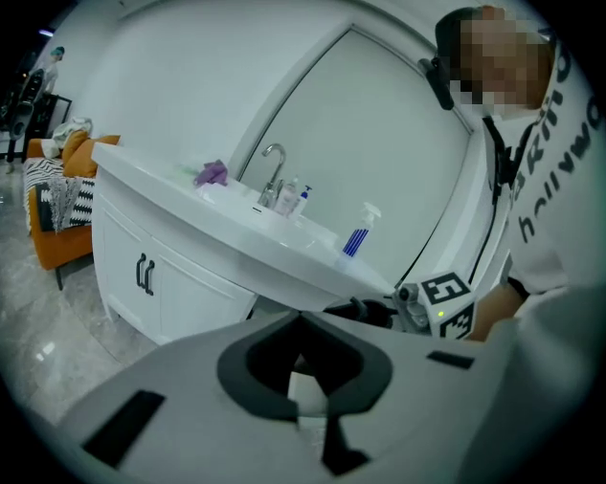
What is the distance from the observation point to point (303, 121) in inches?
28.74

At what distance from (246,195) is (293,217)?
24.3 cm

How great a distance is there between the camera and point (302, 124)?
737 millimetres

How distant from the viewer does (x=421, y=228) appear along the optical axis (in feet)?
3.297

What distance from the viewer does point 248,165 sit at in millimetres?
785

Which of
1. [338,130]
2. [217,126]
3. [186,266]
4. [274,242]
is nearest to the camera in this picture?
[274,242]

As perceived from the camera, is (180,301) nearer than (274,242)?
No

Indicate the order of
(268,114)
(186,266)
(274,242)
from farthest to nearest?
(268,114), (186,266), (274,242)

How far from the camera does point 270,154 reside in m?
0.778

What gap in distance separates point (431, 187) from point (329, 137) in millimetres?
911

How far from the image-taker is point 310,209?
35.23 inches

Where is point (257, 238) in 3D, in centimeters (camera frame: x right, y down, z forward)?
(-7.5, -0.5, 23.0)

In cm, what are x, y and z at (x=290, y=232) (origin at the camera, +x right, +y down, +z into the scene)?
(-4.5, -3.3, 52.1)

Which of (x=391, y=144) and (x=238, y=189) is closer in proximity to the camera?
(x=238, y=189)

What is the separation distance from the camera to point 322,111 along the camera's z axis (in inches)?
28.21

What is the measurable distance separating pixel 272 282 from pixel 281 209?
1.358ft

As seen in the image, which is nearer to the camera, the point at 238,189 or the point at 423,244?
the point at 238,189

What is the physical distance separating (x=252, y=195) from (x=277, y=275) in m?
0.489

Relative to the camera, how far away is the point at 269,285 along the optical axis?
0.984 ft

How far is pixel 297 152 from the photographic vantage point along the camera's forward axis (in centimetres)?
78.7

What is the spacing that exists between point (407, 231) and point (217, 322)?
4.223 feet

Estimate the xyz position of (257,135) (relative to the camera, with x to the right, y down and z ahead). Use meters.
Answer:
(-0.270, -0.632, 0.715)

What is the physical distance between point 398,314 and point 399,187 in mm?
1046
